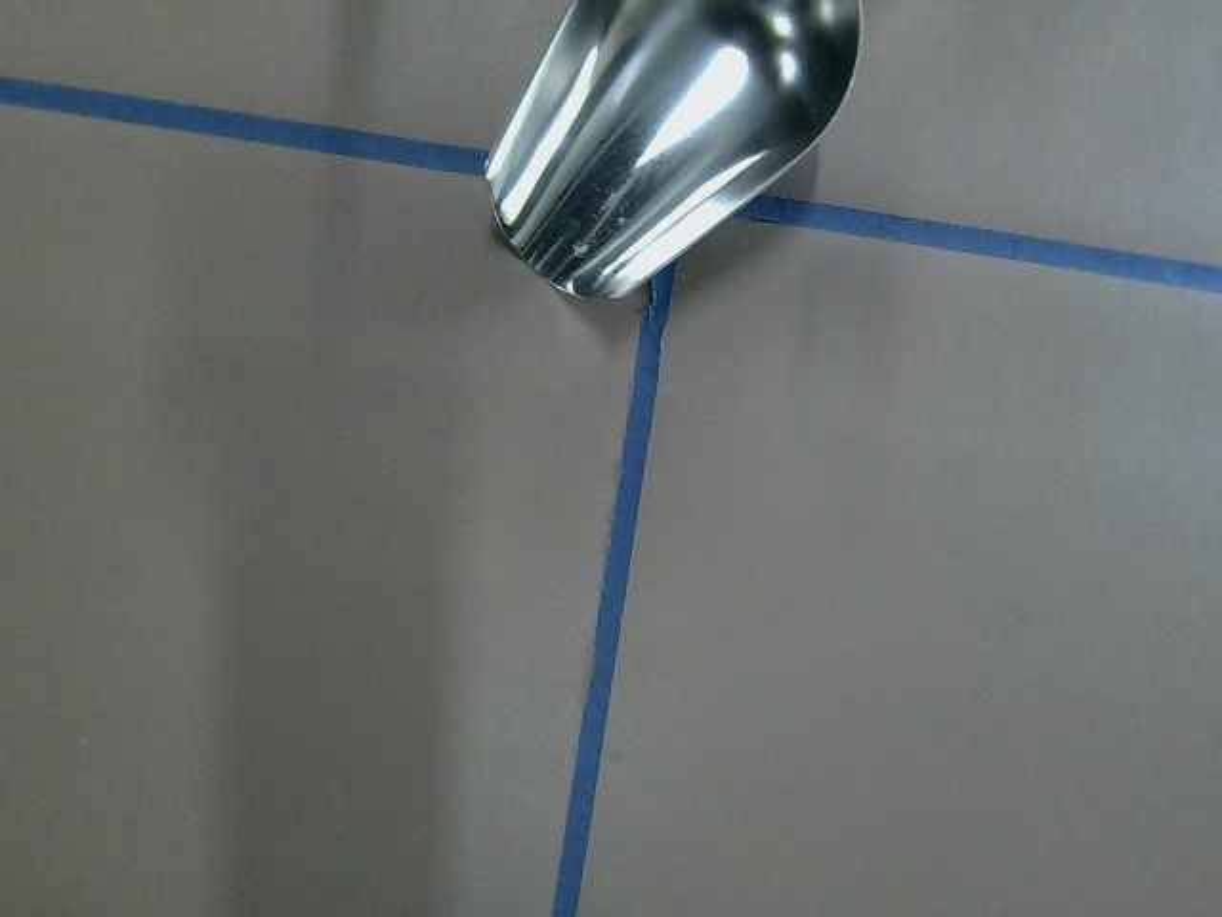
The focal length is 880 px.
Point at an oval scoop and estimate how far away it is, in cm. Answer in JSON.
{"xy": [663, 109], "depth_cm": 31.6}
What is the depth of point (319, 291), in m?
0.339
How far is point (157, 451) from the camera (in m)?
0.341
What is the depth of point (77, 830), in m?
0.351
